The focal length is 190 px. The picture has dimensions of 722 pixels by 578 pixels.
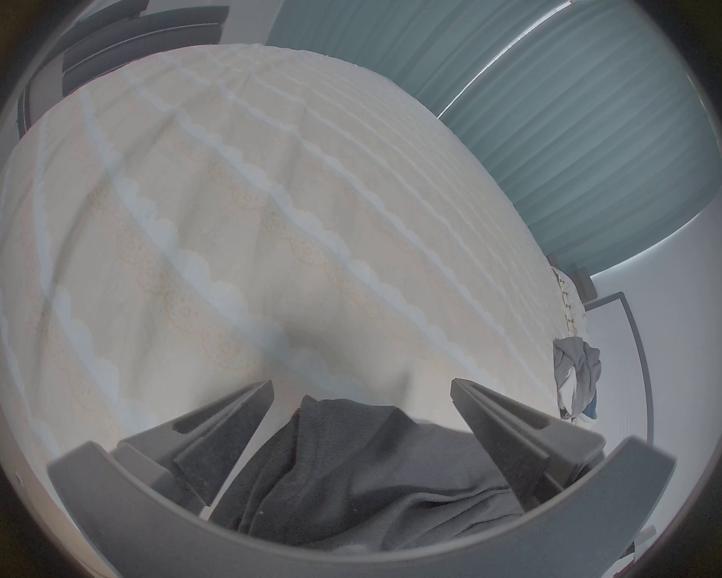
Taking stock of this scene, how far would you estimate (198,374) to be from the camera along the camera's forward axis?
7.3 centimetres

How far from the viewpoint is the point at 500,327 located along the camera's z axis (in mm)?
233

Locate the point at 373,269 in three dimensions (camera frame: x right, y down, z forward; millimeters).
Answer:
(10, -16, 152)

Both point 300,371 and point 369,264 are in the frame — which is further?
point 369,264

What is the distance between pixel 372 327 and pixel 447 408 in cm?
10.0

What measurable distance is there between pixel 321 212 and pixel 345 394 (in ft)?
0.425

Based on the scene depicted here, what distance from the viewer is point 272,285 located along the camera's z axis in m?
0.108

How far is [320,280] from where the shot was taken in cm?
12.5

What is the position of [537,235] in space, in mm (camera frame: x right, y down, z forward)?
(1297, -399, 1093)

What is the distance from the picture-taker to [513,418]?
0.051 metres

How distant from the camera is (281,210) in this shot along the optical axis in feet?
0.415

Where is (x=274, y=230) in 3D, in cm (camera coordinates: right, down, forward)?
(-5.6, -3.8, 11.9)

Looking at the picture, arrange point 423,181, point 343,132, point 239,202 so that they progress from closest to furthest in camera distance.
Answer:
point 239,202 < point 343,132 < point 423,181

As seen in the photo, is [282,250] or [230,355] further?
[282,250]

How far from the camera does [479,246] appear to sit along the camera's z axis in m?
0.283

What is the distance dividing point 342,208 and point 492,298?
0.236m

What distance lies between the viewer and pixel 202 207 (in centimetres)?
9.7

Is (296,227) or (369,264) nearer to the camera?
(296,227)

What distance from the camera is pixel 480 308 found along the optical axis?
0.717 feet

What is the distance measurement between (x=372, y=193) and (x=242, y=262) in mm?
140

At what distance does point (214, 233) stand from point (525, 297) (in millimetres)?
510

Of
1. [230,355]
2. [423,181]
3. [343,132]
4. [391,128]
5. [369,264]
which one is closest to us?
[230,355]

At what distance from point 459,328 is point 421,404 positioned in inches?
3.50
